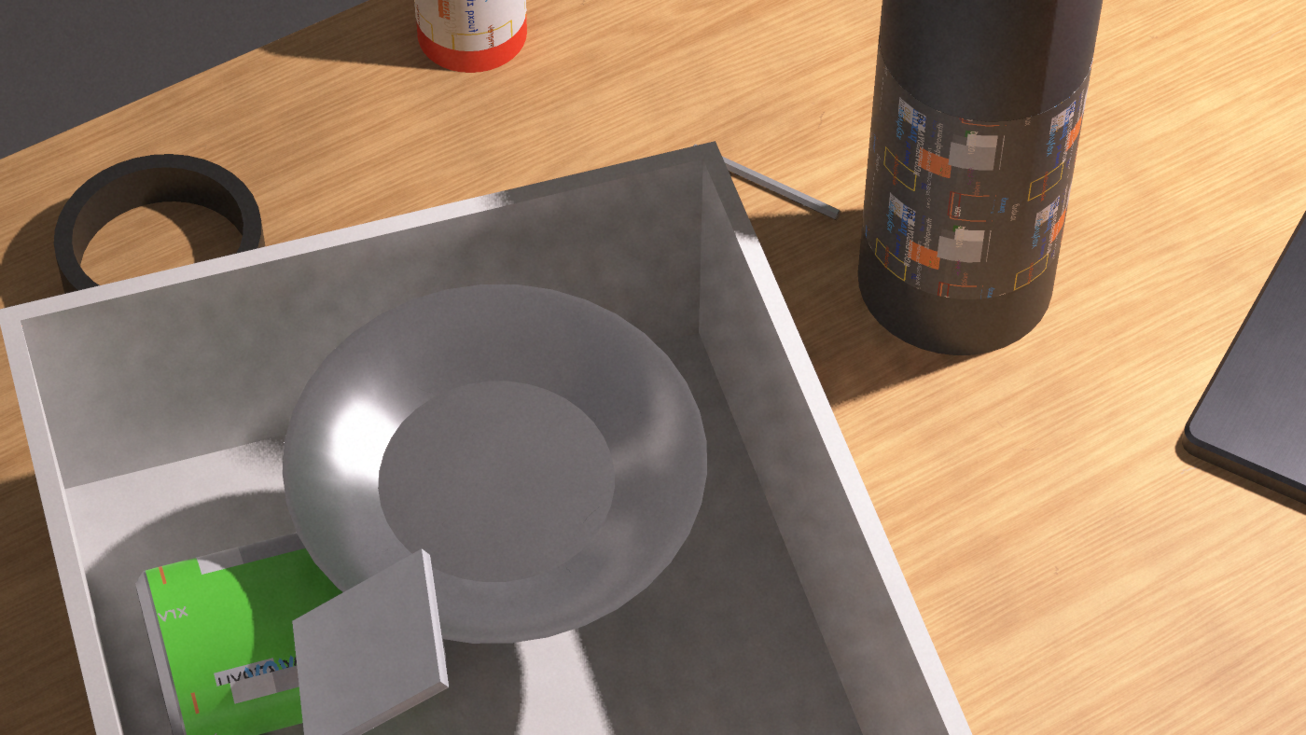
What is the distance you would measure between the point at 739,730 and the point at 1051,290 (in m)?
0.264

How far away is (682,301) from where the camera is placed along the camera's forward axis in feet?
4.382

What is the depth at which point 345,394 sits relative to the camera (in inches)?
48.04

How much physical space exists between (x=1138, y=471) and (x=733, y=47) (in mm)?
301

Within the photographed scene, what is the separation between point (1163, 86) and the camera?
57.11 inches

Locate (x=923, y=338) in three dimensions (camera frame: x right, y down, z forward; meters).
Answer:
(0.119, -0.013, 1.349)

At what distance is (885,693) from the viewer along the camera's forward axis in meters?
1.178

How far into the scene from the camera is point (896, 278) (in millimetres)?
1330

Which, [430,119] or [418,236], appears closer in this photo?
[418,236]

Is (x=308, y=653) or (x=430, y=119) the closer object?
(x=308, y=653)

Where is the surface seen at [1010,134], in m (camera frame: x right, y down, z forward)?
(0.145, -0.094, 1.237)

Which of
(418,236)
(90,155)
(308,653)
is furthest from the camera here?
(90,155)

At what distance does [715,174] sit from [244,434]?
0.235 meters

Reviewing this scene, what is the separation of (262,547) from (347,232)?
0.438 feet

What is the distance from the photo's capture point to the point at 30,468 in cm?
131.5

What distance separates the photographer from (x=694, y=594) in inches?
50.15

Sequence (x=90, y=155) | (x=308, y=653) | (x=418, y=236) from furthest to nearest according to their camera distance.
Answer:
(x=90, y=155) → (x=418, y=236) → (x=308, y=653)

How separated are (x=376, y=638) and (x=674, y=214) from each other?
0.812 feet

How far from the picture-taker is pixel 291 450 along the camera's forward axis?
119.8 centimetres

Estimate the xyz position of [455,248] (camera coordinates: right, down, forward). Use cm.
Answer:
(-8.1, -4.9, 126.0)

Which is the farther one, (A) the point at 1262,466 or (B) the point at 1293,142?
(B) the point at 1293,142

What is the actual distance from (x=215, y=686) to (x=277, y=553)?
5.8cm

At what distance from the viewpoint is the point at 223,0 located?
2.791 m
